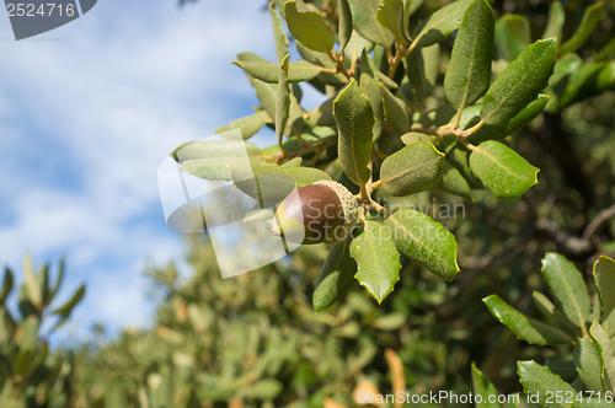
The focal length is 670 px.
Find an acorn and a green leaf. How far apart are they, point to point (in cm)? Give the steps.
Acorn: at (316, 214), depth ≈ 20.1 cm
Green leaf: at (354, 132), depth ≈ 20.2 cm
Offset across the image ≈ 2.8 cm
Depth offset = 20.2 - 20.1 = 0.1 cm
Distance = √(offset across the image² + depth offset²) = √(2.8² + 0.1²) = 2.8 cm
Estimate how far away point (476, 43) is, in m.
0.21
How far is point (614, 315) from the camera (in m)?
0.24
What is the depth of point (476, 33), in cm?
21.3
